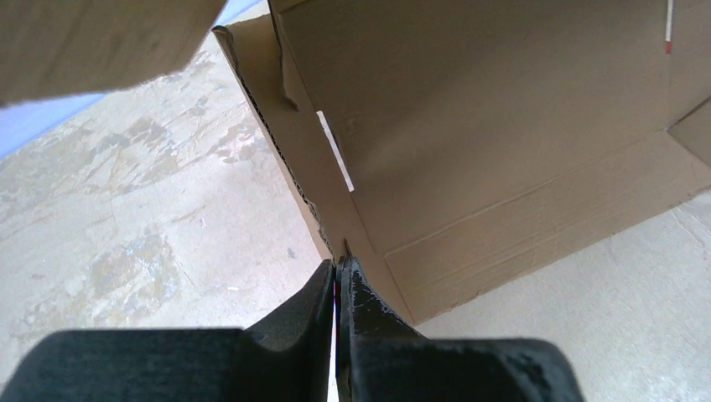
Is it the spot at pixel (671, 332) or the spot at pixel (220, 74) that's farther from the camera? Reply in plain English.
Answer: The spot at pixel (220, 74) is more distant.
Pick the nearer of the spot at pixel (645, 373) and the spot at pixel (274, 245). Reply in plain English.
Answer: The closer one is the spot at pixel (645, 373).
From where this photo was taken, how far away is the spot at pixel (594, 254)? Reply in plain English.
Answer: Roughly 256 mm.
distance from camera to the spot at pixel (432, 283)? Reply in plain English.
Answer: 268 mm, roughly.
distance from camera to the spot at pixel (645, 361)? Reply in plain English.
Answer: Its depth is about 220 mm.
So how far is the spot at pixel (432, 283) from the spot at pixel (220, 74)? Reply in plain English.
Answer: Straight line: 336 mm.
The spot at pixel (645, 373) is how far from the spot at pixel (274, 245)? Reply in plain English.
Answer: My estimate is 267 mm.
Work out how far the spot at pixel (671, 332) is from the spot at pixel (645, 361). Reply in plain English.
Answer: It's about 27 mm.
